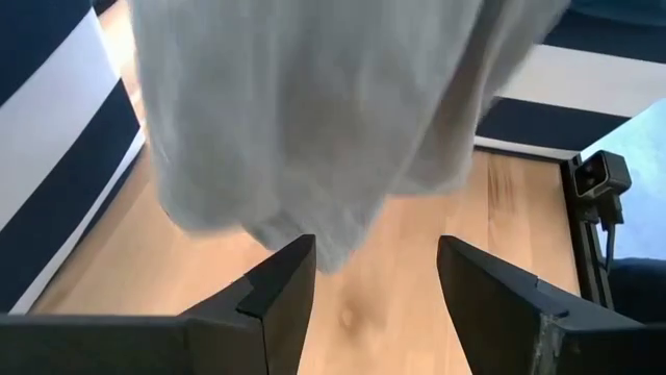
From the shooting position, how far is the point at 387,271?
34.5 centimetres

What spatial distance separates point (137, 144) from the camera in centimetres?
38.5

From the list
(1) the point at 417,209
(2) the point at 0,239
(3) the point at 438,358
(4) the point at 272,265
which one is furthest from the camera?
(1) the point at 417,209

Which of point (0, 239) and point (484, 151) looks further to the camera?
point (484, 151)

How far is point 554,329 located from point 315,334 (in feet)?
0.929

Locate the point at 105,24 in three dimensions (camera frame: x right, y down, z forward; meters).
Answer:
(-0.357, -0.257, 0.517)

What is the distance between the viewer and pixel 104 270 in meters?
0.323

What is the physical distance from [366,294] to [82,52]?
326mm

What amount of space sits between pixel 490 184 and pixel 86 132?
1.379ft

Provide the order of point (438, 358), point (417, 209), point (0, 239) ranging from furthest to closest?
1. point (417, 209)
2. point (438, 358)
3. point (0, 239)

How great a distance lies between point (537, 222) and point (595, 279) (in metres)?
0.077

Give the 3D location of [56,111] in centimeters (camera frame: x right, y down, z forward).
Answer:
(-21.9, -6.1, 26.2)

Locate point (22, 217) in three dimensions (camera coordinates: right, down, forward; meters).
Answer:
(-0.239, 0.021, 0.254)

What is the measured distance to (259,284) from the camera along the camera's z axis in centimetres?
6.9

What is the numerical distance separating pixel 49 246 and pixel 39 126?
4.24 inches

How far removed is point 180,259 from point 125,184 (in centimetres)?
11.4

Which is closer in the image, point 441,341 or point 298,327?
point 298,327

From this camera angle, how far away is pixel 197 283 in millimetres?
324

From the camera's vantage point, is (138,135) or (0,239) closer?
(0,239)

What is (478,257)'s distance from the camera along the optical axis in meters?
0.082

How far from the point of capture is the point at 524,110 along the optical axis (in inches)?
14.56

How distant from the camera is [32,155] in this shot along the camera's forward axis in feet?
0.819

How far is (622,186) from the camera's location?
14.42 inches
